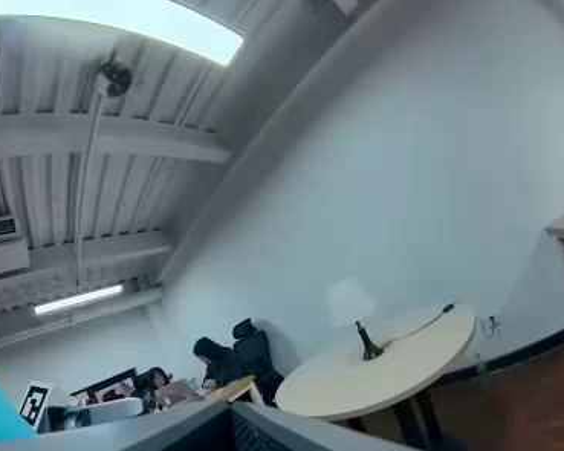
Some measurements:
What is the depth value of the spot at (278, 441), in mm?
57 millimetres

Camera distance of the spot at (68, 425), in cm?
12.6 centimetres

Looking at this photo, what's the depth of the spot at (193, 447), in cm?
5.5 centimetres

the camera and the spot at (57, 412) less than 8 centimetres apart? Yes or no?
No

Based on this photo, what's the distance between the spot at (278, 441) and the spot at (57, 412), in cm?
31.2 centimetres

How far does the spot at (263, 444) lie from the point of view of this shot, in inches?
2.4 inches

